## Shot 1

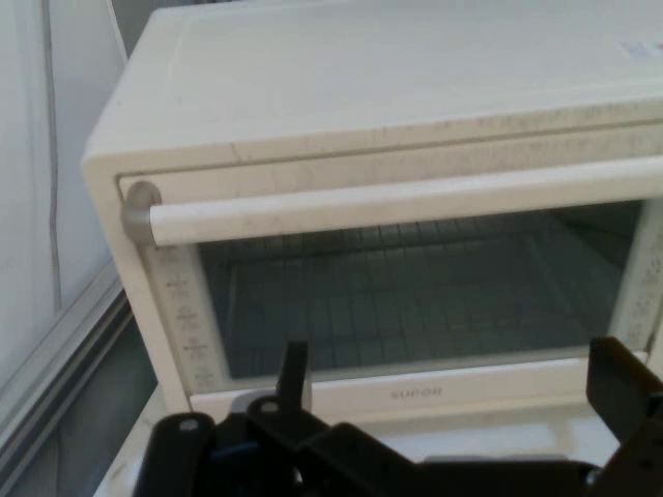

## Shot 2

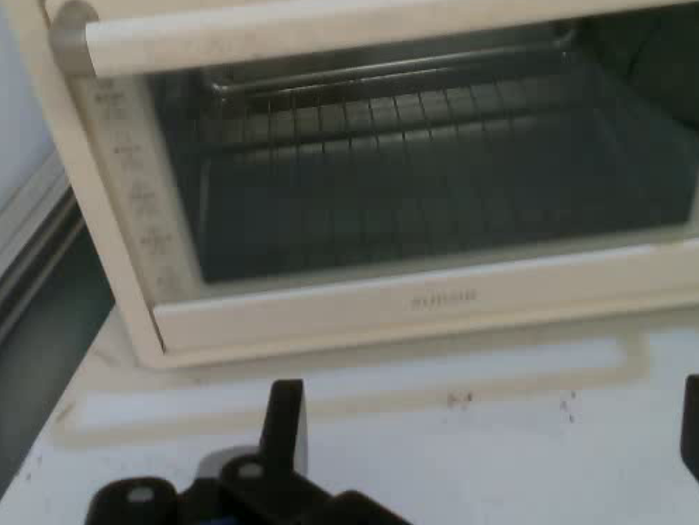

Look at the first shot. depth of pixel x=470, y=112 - 15.9 in
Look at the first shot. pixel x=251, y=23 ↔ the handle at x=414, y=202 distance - 12.1 in
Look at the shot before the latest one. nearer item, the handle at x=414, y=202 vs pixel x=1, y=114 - the handle at x=414, y=202
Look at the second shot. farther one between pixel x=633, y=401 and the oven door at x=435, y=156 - the oven door at x=435, y=156
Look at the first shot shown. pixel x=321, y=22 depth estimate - 22.5 in
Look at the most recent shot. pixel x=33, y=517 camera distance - 21.3 in
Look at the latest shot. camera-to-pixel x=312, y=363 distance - 24.4 in
